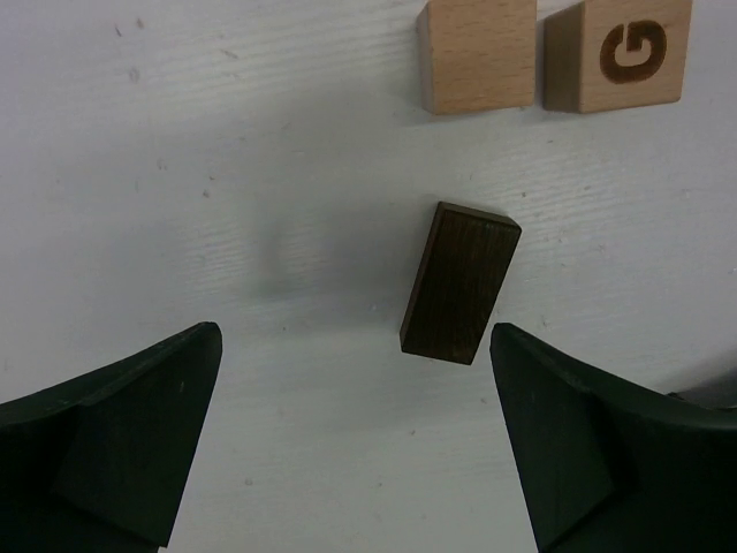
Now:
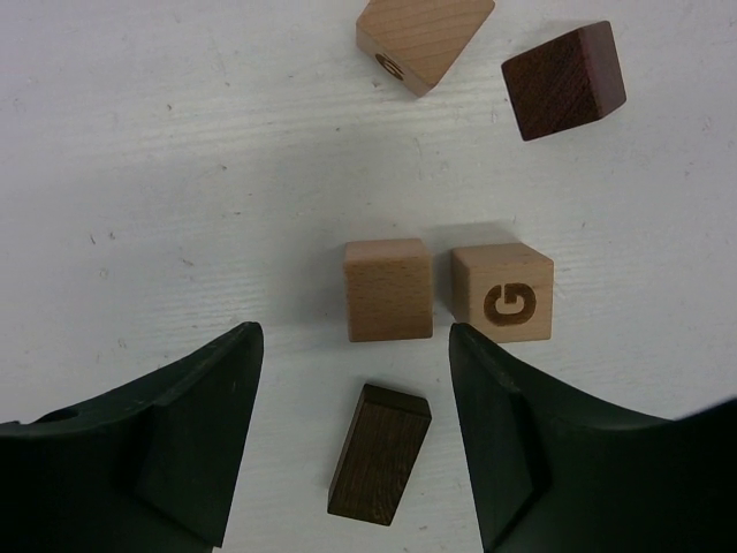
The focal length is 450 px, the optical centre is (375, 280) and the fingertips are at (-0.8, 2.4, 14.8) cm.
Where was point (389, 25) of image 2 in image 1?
out of view
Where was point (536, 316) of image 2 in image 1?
[664, 67]
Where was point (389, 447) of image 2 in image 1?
[472, 268]
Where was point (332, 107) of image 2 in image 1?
out of view
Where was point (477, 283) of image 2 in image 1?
[593, 24]
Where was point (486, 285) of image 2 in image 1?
[605, 25]
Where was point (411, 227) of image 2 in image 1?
out of view
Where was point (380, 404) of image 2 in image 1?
[461, 215]
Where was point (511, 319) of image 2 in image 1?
[633, 74]
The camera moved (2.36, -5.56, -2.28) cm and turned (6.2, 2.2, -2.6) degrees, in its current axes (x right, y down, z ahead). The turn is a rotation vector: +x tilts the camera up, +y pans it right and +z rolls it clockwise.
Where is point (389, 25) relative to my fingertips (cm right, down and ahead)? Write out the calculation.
Match in image 1: out of view, so can't triangulate
Estimated depth ~ 13.2 cm
Right of the camera = (x - centre x) * depth / focal length = (389 - 375) * 13.2 / 450 = 0.4 cm
Down from the camera = (y - centre y) * depth / focal length = (25 - 280) * 13.2 / 450 = -7.5 cm
Offset = (right, down, depth) - fingertips = (0.4, -7.5, 13.2) - (-0.8, 2.4, 14.8) = (1.2, -9.9, -1.6) cm
Between the fingers? no
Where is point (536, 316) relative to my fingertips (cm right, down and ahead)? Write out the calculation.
Match in image 1: (664, 67)
Lens distortion: small
Corrected for the turn = (664, 67) rotated by (-6.2, -2.2, 2.6) degrees = (637, 140)
Disparity in y = 140 - 316 = -176 px
Pixels from centre = 140 - 280 = -140 px
Depth = (focal length * move down - pixels from centre * move ahead) / disparity = (450 * (-5.56) - (-140) * (-2.28)) / (-176) = (-2502 - 319.2) / (-176) = -2821.2 / (-176) = 16.0 cm
Right of the camera = (x - centre x) * depth / focal length = (536 - 375) * 16.0 / 450 = 5.7 cm
Down from the camera = (y - centre y) * depth / focal length = (316 - 280) * 16.0 / 450 = 1.3 cm
Offset = (right, down, depth) - fingertips = (5.7, 1.3, 16.0) - (-0.8, 2.4, 14.8) = (6.5, -1.1, 1.2) cm
Between the fingers? no
